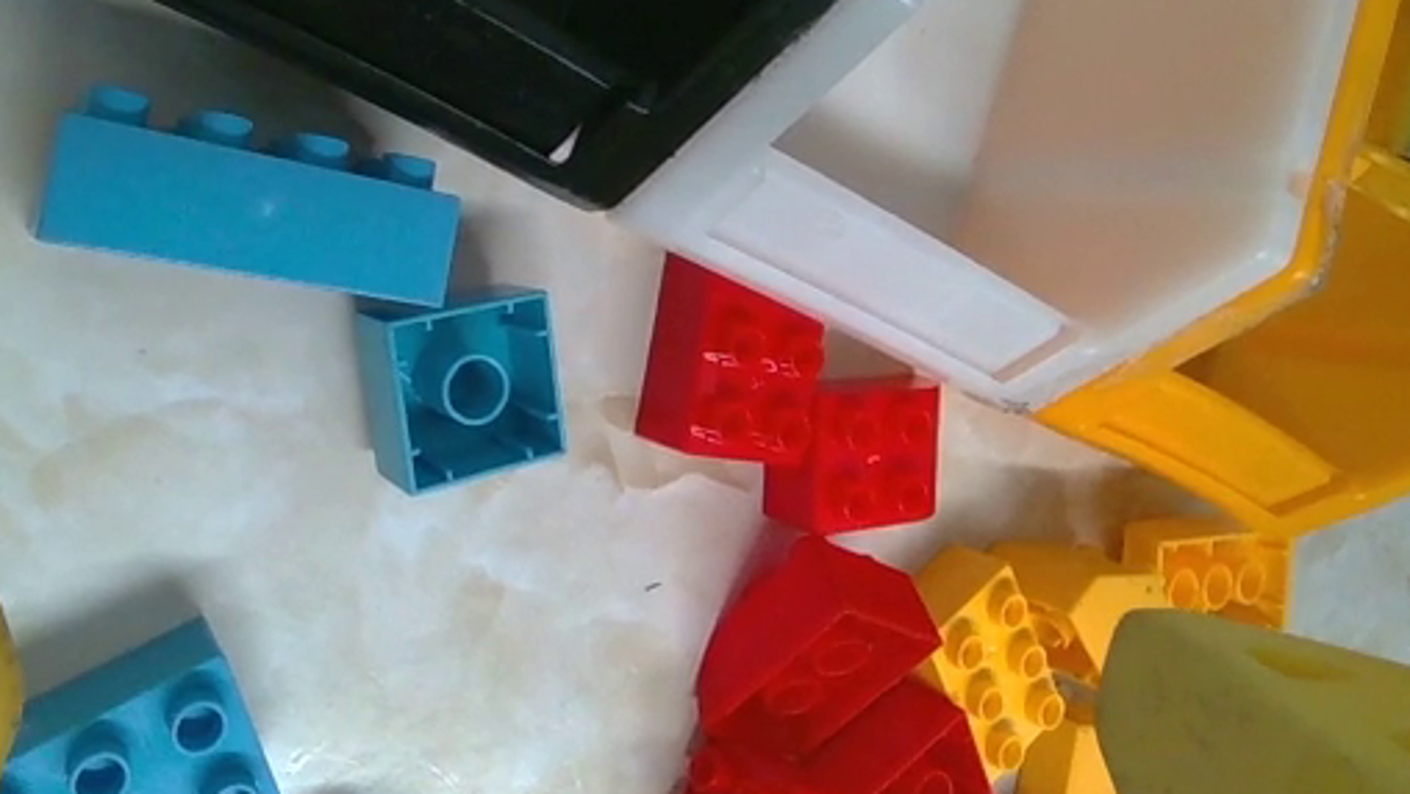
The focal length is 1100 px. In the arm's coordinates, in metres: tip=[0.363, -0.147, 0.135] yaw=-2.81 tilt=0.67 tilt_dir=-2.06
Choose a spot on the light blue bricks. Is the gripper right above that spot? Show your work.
Light blue bricks: at (251, 198)
Spot straight below the gripper: (227, 432)
Offset right in the image ≈ -0.004 m
Offset up in the image ≈ 0.041 m
Image right, in the arm's axes = (cos(yaw), sin(yaw)) = (cos(-2.81), sin(-2.81)) = (-0.946, -0.326)
Image up, in the arm's axes = (-sin(yaw), cos(yaw)) = (0.326, -0.946)
Move = offset right * image right + offset up * image up = -0.004 * (-0.946, -0.326) + 0.041 * (0.326, -0.946) = (0.017, -0.037) m
Target = tip + move = (0.363, -0.147) + (0.017, -0.037) = (0.380, -0.184) m
Length of the move = sqrt(0.017^2 + (-0.037)^2) = 0.041 m
Lined up (within 0.02 m)? 0.041 >= 0.02, so no
